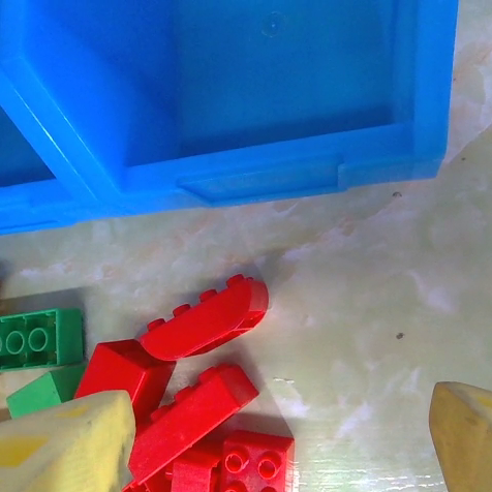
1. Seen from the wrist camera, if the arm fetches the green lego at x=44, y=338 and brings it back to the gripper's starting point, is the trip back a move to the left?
no
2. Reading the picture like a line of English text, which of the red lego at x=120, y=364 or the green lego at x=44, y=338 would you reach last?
the red lego
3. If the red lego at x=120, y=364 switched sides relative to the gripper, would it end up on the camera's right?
yes
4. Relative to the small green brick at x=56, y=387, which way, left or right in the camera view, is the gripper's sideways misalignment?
right
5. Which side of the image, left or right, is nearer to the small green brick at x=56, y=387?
left
